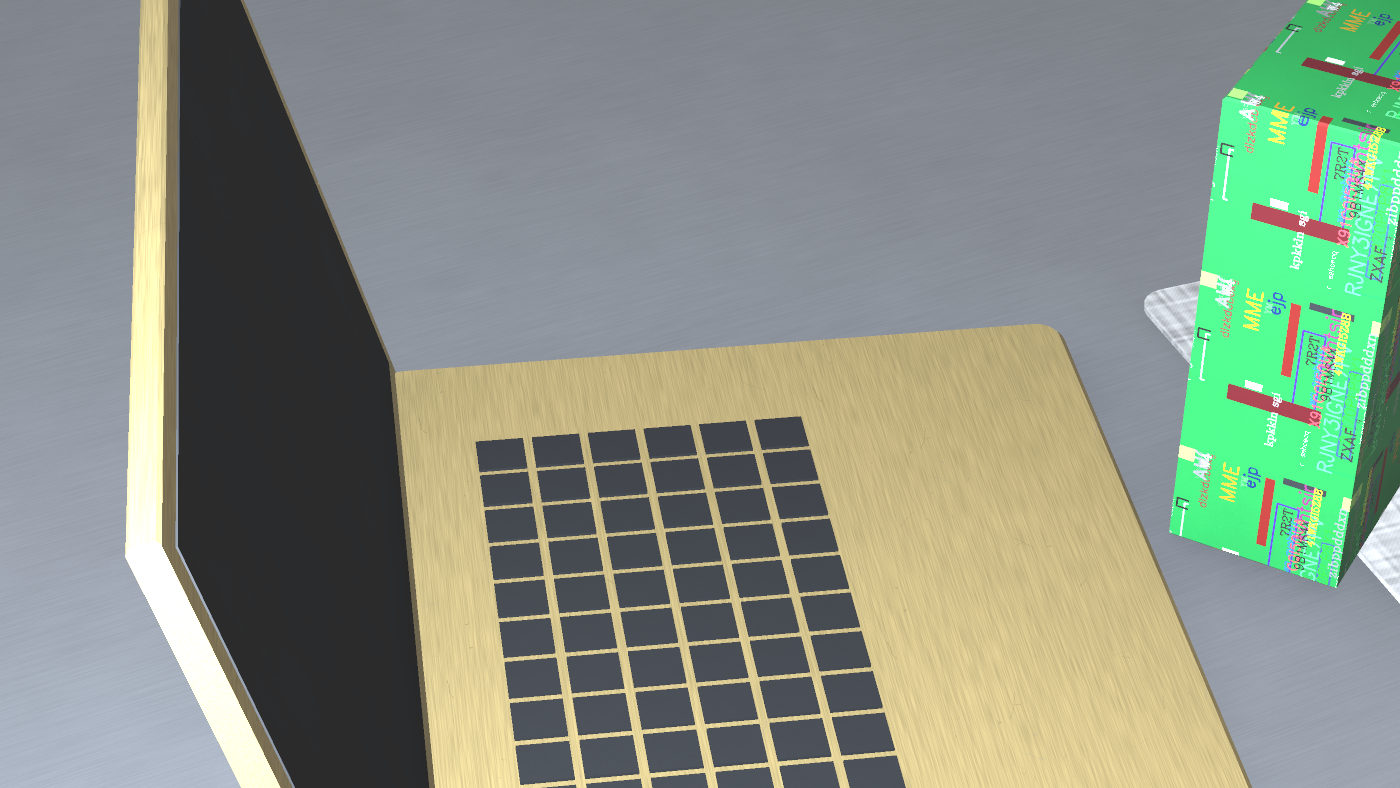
Of the two, the surface at 676,426 and the surface at 357,701, which is closest to the camera?
Of the surface at 676,426 and the surface at 357,701, the camera is closer to the surface at 357,701.
So is the surface at 1029,203 further from the camera than 700 mm, would you say?
yes
Could you estimate how far the surface at 518,641 is from the camera?
From the lens, the surface at 518,641 is about 920 mm away.
Tell me if the surface at 1283,45 is beyond 420 mm from the camera.
yes
the depth at the surface at 2,446?
Seen from the camera, the surface at 2,446 lies at a depth of 1022 mm.
From the camera, how far is the surface at 417,166?
The surface at 417,166 has a depth from the camera of 1173 mm.
